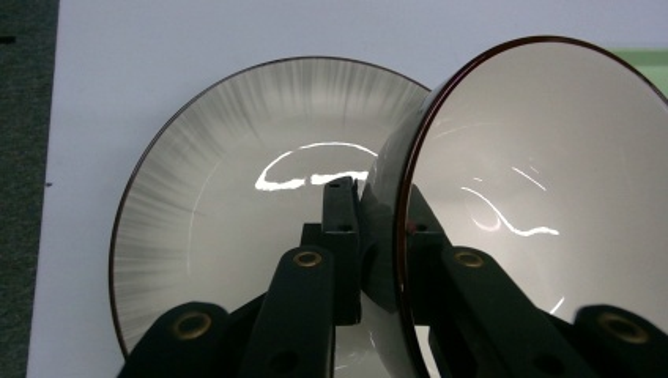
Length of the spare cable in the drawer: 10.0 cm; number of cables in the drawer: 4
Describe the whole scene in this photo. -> A dark gripper is holding the rim of a glossy, light-coloured bowl with a brown edge. Behind it, a round plate with grey streaks around its border and a dark rim lies on a white surface. A strip of dark, textured material shows along the left side, and a bit of pale green is visible at the right.
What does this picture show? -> It shows a dark gripper grasping the edge of a shiny, brown-rimmed bowl, with a streaked plate on the white surface behind it.
How far away does the spot at 216,163 sit from the point where this was shot? I need it in centimeters. -> approx. 22.7cm
what is distance between the spot at 216,163 and the plate located at 221,196
I need it in centimeters. -> approx. 2.2cm
Along the viewing direction, how far away is the spot at 282,282? I need it in centimeters. -> approx. 6.8cm
Find how much deeper the plate located at 221,196 is than the spot at 615,315 in this image. I need it in centimeters. -> approx. 16.3cm
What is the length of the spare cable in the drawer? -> The spare cable in the drawer is 10.0 cm long.
